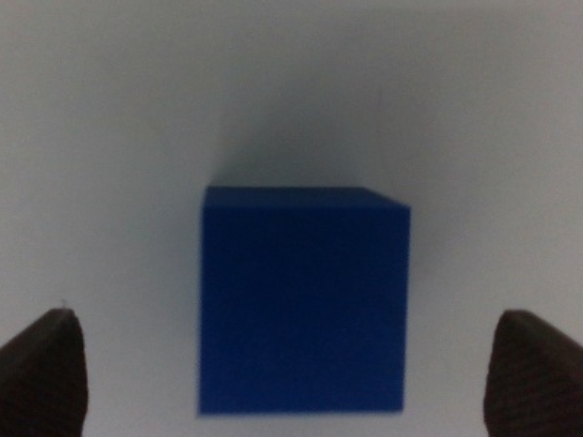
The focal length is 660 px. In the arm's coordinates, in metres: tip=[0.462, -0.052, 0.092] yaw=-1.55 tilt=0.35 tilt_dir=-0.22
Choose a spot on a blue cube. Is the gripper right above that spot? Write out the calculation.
Blue cube: pixel (304, 298)
Spot straight below the gripper: (263, 330)
Offset right in the image: about 0.009 m
Offset up in the image: about 0.007 m
Image right, in the arm's axes = (cos(yaw), sin(yaw)) = (cos(-1.55), sin(-1.55)) = (0.021, -1.000)
Image up, in the arm's axes = (-sin(yaw), cos(yaw)) = (1.000, 0.021)
Move = offset right * image right + offset up * image up = 0.009 * (0.021, -1.000) + 0.007 * (1.000, 0.021) = (0.007, -0.009) m
Goal = tip + move = (0.462, -0.052) + (0.007, -0.009) = (0.469, -0.061) m
Distance to move = sqrt(0.007^2 + (-0.009)^2) = 0.011 m
Lined up (within 0.02 m)? 0.011 < 0.02, so yes
